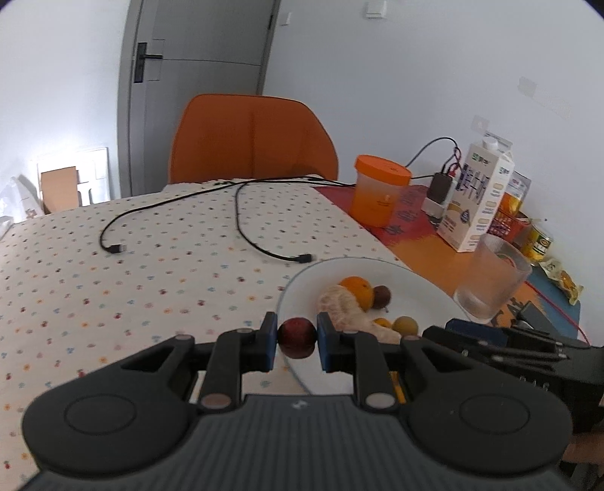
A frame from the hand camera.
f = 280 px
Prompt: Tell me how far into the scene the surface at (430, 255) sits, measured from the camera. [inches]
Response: Roughly 17.1 in.

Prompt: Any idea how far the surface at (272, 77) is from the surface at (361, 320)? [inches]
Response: Around 62.3 in, point to point.

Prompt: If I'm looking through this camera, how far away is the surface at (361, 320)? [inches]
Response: Roughly 9.0 in.

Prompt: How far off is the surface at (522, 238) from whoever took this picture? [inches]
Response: Depth: 21.0 in.

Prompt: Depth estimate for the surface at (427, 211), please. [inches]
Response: 23.2 in, roughly.

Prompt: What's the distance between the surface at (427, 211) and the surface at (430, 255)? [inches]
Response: Somewhere around 7.8 in.

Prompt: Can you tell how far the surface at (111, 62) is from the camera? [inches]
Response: Roughly 36.9 in from the viewpoint.

